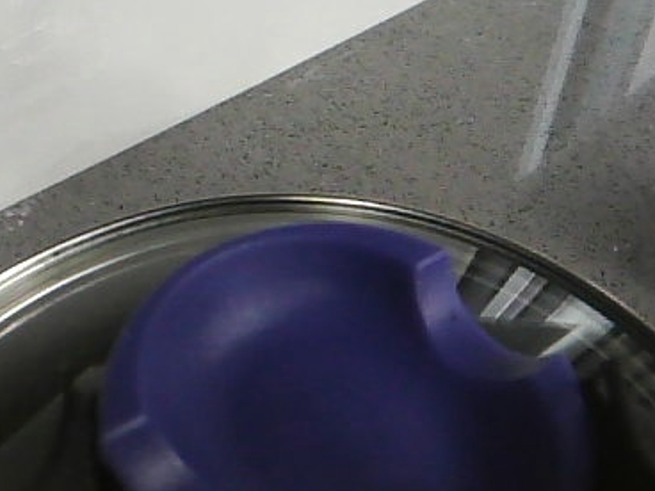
Between the spot at (x=132, y=185) and the spot at (x=130, y=394), which is nearer the lens?
the spot at (x=130, y=394)
Between the spot at (x=79, y=306) and the spot at (x=226, y=141), which is nearer the lens?
the spot at (x=79, y=306)
Between the spot at (x=415, y=178) and the spot at (x=248, y=438), which is nearer the lens?
the spot at (x=248, y=438)
depth of the spot at (x=392, y=324)
[centimeters] No need to be exact.
11 centimetres
how far the spot at (x=130, y=394) from the spot at (x=415, y=178)
[centimeters] No need to be exact.
35 centimetres
How far apart are the spot at (x=132, y=185) and the spot at (x=79, y=306) in real space, point to point (centimeters)? No need to be exact.
24 centimetres
